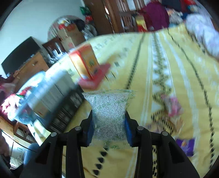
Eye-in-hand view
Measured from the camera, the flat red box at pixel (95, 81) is 345mm away.
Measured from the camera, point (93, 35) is 1798mm away.
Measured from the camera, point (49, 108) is 195mm away.
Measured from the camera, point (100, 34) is 2207mm away.
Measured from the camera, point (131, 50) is 491mm away.
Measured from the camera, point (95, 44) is 820mm away.
